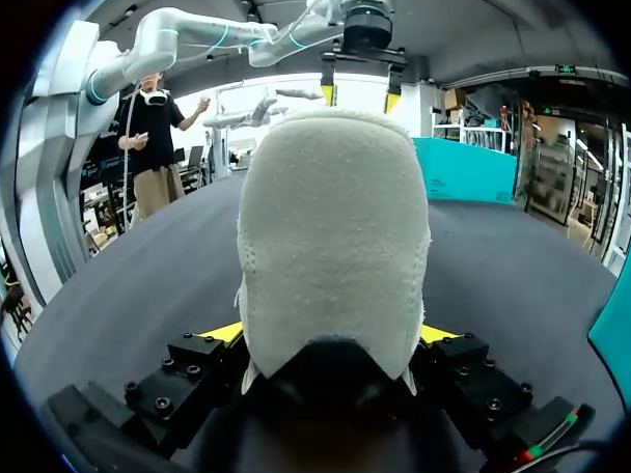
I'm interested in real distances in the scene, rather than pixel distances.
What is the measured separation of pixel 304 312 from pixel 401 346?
36 mm

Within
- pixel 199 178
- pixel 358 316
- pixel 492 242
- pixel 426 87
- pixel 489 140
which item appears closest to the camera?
pixel 358 316

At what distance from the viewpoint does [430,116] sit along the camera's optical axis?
13.258ft

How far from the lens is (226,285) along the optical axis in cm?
18.2

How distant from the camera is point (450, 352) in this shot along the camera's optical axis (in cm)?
5.9

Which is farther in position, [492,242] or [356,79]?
[356,79]

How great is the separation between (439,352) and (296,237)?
67mm

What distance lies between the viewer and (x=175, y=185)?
122.4 cm

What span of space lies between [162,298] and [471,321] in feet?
0.865

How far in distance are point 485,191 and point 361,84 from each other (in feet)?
16.112

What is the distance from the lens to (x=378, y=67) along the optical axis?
12.063 feet

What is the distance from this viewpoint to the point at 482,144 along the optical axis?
257.3cm

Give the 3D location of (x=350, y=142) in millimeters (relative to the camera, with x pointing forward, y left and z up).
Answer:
(61, -10, 29)

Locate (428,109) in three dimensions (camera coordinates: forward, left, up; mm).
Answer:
(3986, -2571, 3031)

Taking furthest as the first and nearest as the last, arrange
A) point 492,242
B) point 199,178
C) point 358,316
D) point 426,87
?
point 426,87 > point 199,178 > point 492,242 > point 358,316

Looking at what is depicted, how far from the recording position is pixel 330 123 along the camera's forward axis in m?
0.062

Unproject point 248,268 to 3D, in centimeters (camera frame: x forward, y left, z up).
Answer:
(6.7, 2.2, -1.0)

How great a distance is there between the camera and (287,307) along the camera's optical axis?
0.208ft

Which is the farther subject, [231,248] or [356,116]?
[231,248]

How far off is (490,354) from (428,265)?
11.5 centimetres

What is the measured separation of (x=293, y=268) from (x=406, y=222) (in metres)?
0.037

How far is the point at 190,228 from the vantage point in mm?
326

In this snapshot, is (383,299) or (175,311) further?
(175,311)
